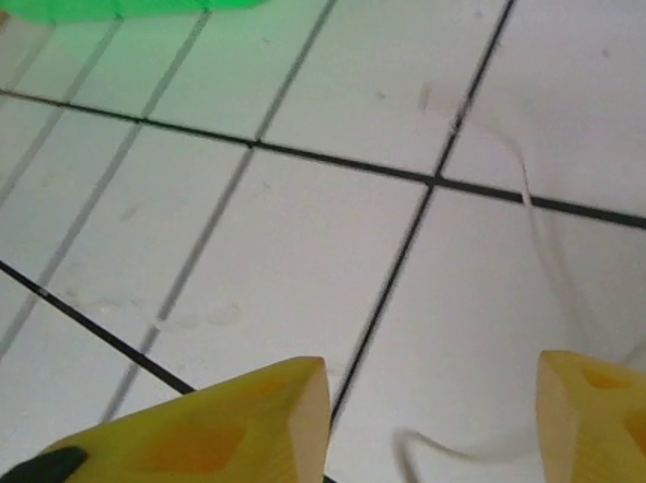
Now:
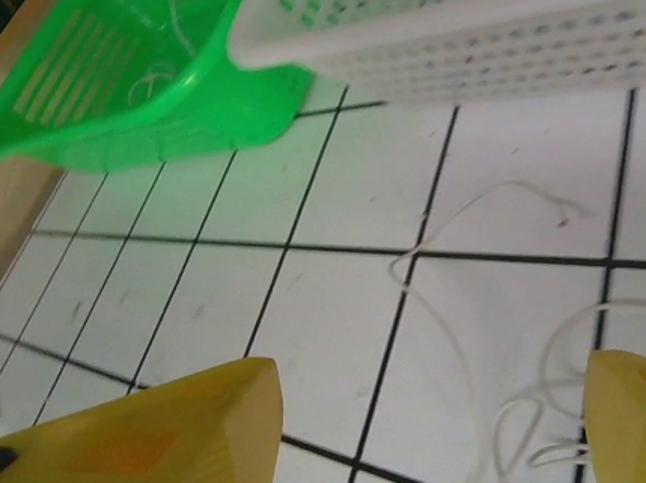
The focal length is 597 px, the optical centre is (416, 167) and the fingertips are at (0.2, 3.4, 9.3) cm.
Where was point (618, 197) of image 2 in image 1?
out of view
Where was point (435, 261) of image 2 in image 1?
[465, 196]
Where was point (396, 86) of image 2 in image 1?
out of view
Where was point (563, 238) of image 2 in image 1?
out of view
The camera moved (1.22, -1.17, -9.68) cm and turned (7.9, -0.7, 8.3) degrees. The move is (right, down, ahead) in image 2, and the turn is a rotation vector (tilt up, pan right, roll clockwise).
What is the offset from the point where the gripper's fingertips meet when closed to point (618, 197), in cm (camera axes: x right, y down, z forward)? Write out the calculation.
Match in image 1: out of view, so can't triangulate
Depth by eye: about 25.3 cm
Right of the camera = (x - centre x) * depth / focal length = (618 - 416) * 25.3 / 597 = 8.6 cm
Down from the camera = (y - centre y) * depth / focal length = (197 - 167) * 25.3 / 597 = 1.3 cm
Offset = (right, down, depth) - fingertips = (8.6, 1.3, 25.3) - (0.2, 3.4, 9.3) = (8.4, -2.1, 16.0) cm
Would the fingertips close on that exact spot? no
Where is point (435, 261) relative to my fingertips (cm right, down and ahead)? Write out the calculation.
Match in image 1: (465, 196)
Lens distortion: small
Corrected for the turn = (465, 196) rotated by (-7.9, 0.7, -8.3) degrees = (483, 271)
Shift in x = 483 - 435 = 48 px
Pixels from centre = 483 - 416 = 67 px
Depth = (focal length * move right - pixels from centre * move ahead) / shift = (597 * 1.22 - 67 * (-9.68)) / 48 = (728.34 - (-648.56)) / 48 = 1376.9 / 48 = 28.7 cm
Right of the camera = (x - centre x) * depth / focal length = (435 - 416) * 28.7 / 597 = 0.9 cm
Down from the camera = (y - centre y) * depth / focal length = (261 - 167) * 28.7 / 597 = 4.5 cm
Offset = (right, down, depth) - fingertips = (0.9, 4.5, 28.7) - (0.2, 3.4, 9.3) = (0.7, 1.1, 19.4) cm
Would the fingertips close on that exact spot? no
